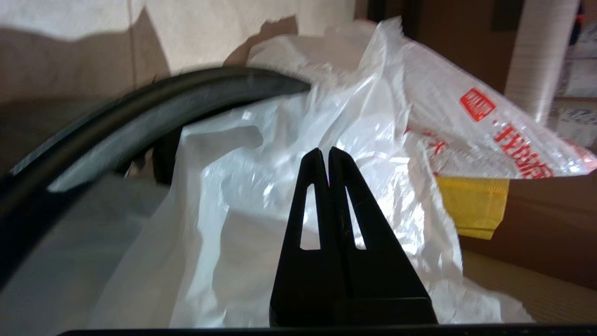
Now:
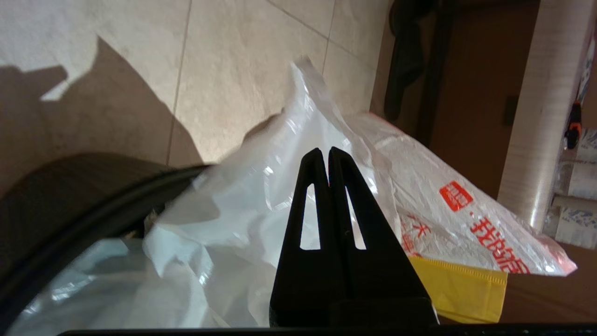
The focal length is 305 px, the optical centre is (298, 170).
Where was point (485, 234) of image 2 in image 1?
[509, 142]
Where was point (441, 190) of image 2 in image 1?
[461, 99]
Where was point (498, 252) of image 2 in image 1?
[522, 159]
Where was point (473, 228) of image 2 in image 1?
[496, 138]
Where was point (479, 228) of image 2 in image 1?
[503, 136]
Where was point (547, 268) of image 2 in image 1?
[572, 168]
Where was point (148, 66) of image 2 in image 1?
out of view
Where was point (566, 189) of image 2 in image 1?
[564, 90]
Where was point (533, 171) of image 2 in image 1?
[540, 71]
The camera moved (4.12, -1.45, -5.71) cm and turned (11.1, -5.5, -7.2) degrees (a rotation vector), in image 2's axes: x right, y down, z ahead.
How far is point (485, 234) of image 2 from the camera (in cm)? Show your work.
Same point in image 1: (509, 142)
Lens distortion: small
With the camera's turn undone = (509, 142) rotated by (-11.1, 5.5, 7.2) degrees = (556, 232)
Shift in x = 556 - 485 = 71 px
Pixels from centre = 556 - 298 = 258 px
Depth = (focal length · move right - pixels from centre · move ahead) / shift = (305 · 4.12 - 258 · (-5.71)) / 71 = (1256.6 - (-1473.18)) / 71 = 2729.78 / 71 = 38.4 cm
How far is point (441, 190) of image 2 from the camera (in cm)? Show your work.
Same point in image 1: (461, 99)
Lens distortion: small
With the camera's turn undone = (461, 99) rotated by (-11.1, 5.5, 7.2) degrees = (501, 180)
Shift in x = 501 - 441 = 60 px
Pixels from centre = 501 - 298 = 203 px
Depth = (focal length · move right - pixels from centre · move ahead) / shift = (305 · 4.12 - 203 · (-5.71)) / 60 = (1256.6 - (-1159.13)) / 60 = 2415.73 / 60 = 40.3 cm
